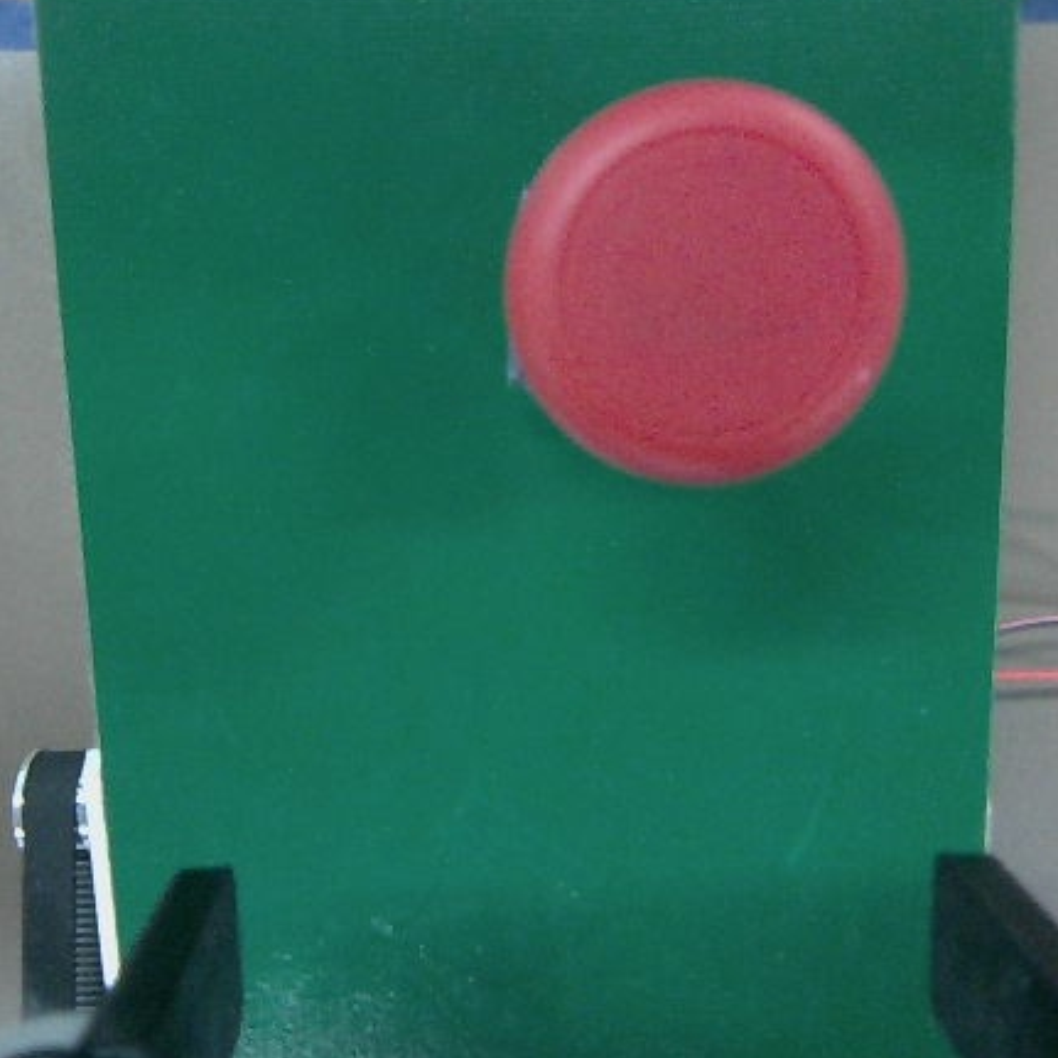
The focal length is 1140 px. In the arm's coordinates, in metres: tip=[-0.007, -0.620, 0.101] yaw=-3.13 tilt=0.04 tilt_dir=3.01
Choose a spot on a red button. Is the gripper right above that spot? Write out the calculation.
Red button: at (703, 271)
Going straight down, the gripper lands at: (555, 790)
Error right in the picture ≈ 0.022 m
Error up in the picture ≈ 0.086 m
Picture right, in the arm's axes = (cos(yaw), sin(yaw)) = (cos(-3.13), sin(-3.13)) = (-1.000, -0.012)
Picture up, in the arm's axes = (-sin(yaw), cos(yaw)) = (0.012, -1.000)
Move = error right × picture right + error up × picture up = 0.022 × (-1.000, -0.012) + 0.086 × (0.012, -1.000) = (-0.021, -0.086) m
Target = tip + move = (-0.007, -0.620) + (-0.021, -0.086) = (-0.028, -0.706) m
Length of the move = √((-0.021)² + (-0.086)²) = 0.089 m
Lined up (within 0.02 m)? 0.089 ≥ 0.02, so no
